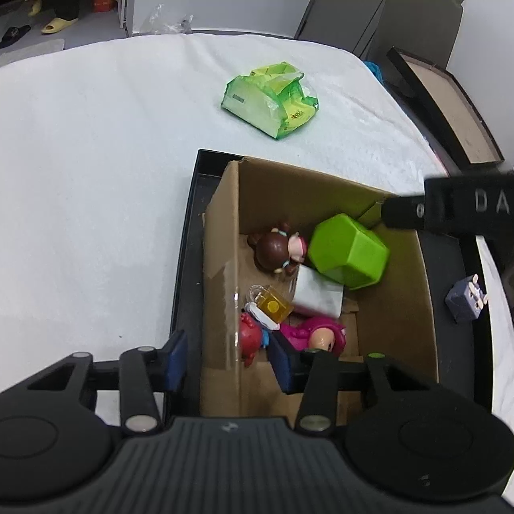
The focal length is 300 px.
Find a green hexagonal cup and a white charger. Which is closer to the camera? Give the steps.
Green hexagonal cup: at (349, 251), depth: about 21.3 cm
White charger: at (318, 295), depth: about 23.5 cm
Compare the depths: 21.3 < 23.5
Closer: green hexagonal cup
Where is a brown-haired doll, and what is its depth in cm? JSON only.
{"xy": [276, 251], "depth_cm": 23.8}
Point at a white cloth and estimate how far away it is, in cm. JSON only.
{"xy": [52, 199], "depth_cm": 25.8}
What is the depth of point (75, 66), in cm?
34.5
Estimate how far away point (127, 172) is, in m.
0.287
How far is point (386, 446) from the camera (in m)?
0.047
